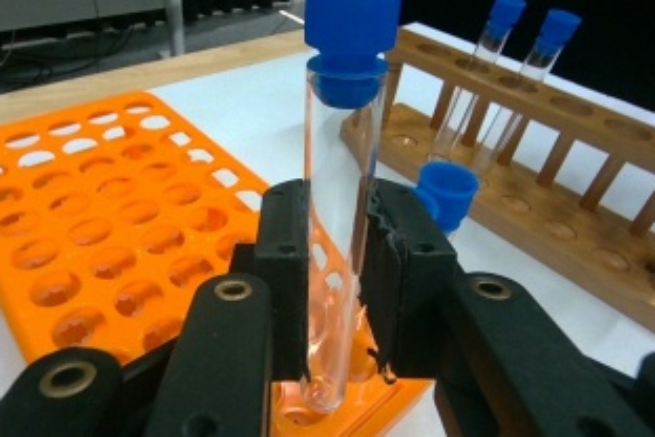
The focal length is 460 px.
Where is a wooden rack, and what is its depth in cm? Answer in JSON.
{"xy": [651, 276], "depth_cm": 25.0}
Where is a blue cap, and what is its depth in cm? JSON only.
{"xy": [448, 181], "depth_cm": 12.7}
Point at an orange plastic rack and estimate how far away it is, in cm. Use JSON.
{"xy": [108, 204], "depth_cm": 21.0}
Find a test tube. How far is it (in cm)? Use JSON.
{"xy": [509, 5], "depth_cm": 25.0}
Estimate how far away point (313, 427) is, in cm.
13.9
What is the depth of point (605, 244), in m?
0.268
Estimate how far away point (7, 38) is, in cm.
185.2
